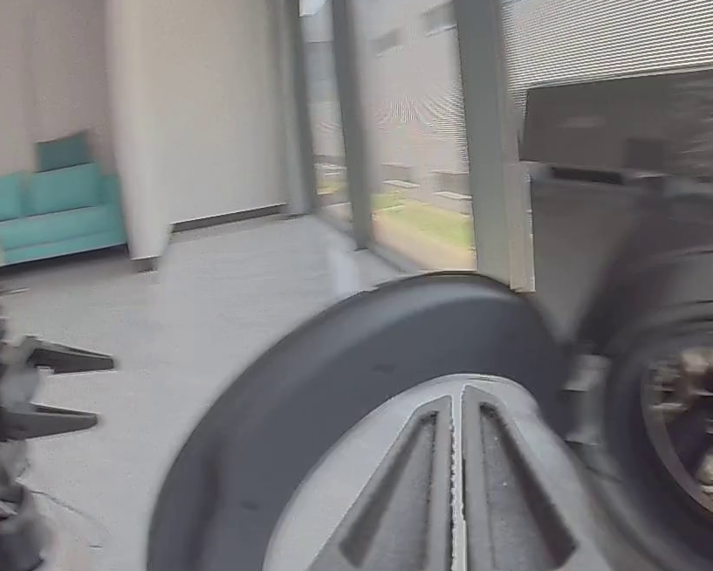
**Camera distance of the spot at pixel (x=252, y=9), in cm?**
377.5 centimeters

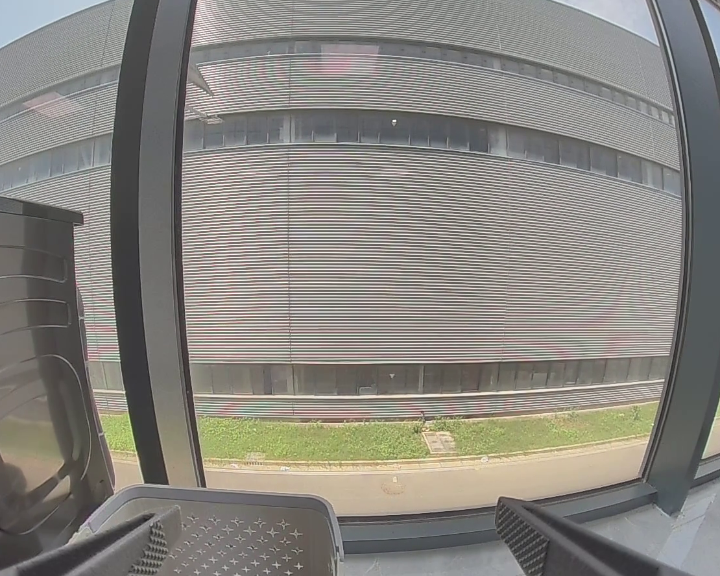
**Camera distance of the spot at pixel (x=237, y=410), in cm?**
74.4 centimeters

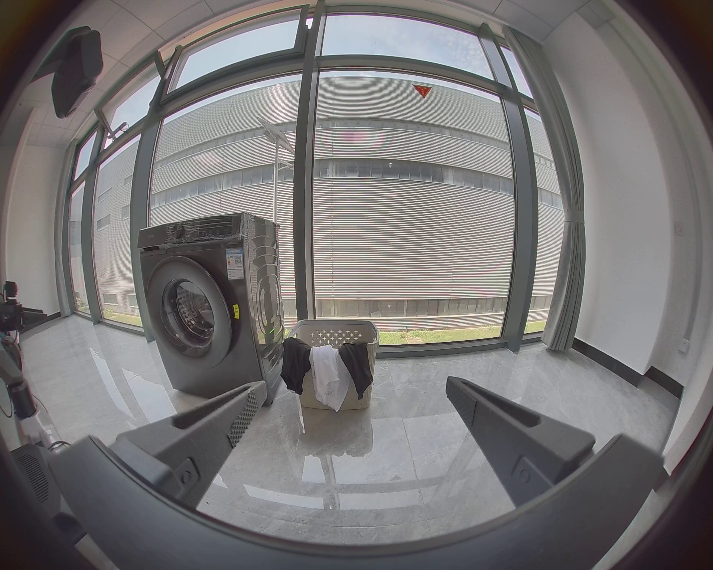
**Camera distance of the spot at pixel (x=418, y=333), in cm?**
124.6 centimeters

